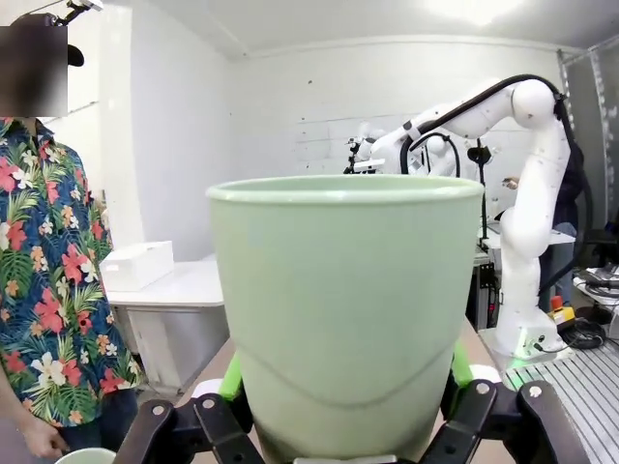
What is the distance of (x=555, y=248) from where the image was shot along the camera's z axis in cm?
185.3

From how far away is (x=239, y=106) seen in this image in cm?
360.1

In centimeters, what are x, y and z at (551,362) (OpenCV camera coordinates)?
(65.1, 33.3, 75.6)

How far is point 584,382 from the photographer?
0.63 m

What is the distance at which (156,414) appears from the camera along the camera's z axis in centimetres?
8.5

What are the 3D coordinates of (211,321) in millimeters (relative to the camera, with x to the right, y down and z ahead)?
(-769, 622, 2569)

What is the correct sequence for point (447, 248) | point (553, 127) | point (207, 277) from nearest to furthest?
point (447, 248) < point (553, 127) < point (207, 277)

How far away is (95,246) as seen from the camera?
743 mm

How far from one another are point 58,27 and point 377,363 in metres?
0.85

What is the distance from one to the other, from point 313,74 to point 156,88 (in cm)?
194.6

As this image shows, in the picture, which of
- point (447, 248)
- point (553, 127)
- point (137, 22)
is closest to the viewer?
point (447, 248)

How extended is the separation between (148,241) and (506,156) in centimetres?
351.3

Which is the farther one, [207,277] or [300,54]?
[300,54]

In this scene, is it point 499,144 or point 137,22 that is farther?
point 499,144

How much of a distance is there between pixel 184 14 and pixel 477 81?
315.8cm

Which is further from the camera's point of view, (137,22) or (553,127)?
(137,22)

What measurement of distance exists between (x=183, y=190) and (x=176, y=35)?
50.58 inches

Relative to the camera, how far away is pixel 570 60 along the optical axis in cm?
313.7

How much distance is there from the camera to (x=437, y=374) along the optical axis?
0.08 meters

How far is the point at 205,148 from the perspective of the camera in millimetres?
2837

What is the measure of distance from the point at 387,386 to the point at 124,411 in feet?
3.00

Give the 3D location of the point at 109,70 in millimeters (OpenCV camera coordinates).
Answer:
(-1295, -1091, 1802)

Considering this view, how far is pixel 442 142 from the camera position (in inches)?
70.60
